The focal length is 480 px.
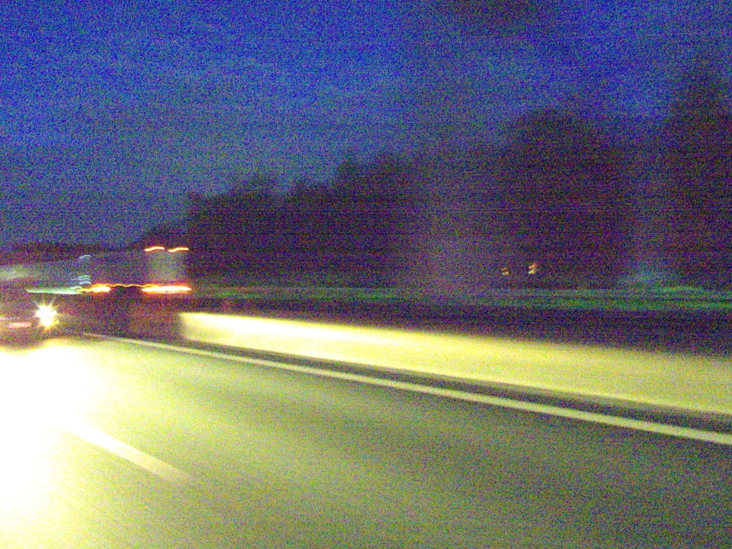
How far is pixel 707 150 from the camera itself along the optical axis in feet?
95.3

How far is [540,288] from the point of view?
2886 cm

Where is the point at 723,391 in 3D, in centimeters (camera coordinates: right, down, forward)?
(388, 124, 554)

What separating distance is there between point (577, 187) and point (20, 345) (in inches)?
1416

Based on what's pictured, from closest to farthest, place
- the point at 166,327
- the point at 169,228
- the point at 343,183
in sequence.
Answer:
the point at 166,327
the point at 343,183
the point at 169,228

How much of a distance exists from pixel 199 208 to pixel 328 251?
2267 centimetres

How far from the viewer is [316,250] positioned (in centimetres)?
4392

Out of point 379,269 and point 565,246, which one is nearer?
point 565,246

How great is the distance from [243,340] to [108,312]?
7.65 m

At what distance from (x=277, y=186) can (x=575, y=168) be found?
28.1m

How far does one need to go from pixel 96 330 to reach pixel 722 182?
28523mm

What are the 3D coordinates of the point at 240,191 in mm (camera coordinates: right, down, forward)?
(-14578, -9298, 55074)

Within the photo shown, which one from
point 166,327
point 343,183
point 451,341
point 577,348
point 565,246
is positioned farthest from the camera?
point 343,183

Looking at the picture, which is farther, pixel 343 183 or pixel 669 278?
pixel 343 183

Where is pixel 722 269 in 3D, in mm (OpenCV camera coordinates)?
(17386, -259, 24886)

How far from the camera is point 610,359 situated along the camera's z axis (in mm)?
6308

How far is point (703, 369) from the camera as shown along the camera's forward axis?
572 centimetres

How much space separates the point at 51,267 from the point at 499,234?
71.0 meters

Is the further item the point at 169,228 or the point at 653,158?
the point at 169,228

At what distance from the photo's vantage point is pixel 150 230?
222 feet

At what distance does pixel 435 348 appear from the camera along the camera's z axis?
7810mm

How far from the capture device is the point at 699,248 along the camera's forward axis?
2568 centimetres

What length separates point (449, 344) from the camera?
25.2ft
